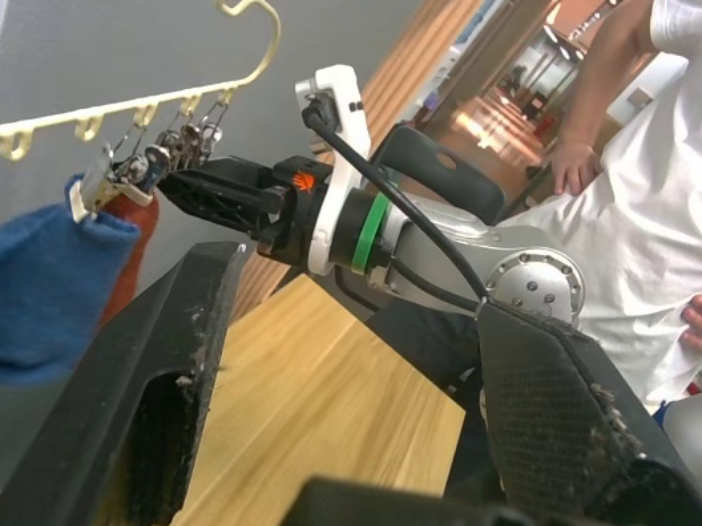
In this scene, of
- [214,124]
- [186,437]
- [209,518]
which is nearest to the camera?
[186,437]

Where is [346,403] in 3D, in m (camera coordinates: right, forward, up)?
(-0.006, 0.553, -0.149)

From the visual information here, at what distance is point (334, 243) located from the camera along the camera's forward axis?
270 mm

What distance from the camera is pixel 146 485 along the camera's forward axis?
0.209 feet

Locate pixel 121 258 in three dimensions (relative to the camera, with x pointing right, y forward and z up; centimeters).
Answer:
(-11.6, 25.6, 0.2)

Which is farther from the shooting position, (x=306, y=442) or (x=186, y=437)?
(x=306, y=442)

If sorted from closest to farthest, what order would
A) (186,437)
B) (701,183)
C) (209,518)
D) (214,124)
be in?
(186,437) < (214,124) < (209,518) < (701,183)

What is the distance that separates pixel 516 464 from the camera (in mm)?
82

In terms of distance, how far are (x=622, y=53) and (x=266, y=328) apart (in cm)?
71.2

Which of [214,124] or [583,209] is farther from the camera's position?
[583,209]

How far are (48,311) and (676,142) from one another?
78.7cm

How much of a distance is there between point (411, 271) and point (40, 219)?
18.4 centimetres

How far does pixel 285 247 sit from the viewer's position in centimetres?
27.7

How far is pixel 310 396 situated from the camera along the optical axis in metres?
0.54

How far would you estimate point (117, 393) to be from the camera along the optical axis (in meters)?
0.06

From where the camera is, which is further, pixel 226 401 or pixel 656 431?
pixel 226 401

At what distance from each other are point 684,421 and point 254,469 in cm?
32.2

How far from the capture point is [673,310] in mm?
728

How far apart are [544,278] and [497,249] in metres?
0.03

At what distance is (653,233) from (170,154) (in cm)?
69.3

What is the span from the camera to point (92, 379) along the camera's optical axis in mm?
59

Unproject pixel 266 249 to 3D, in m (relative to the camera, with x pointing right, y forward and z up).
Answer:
(-0.045, 0.275, 0.007)

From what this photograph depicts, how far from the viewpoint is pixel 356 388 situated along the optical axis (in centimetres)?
57.9
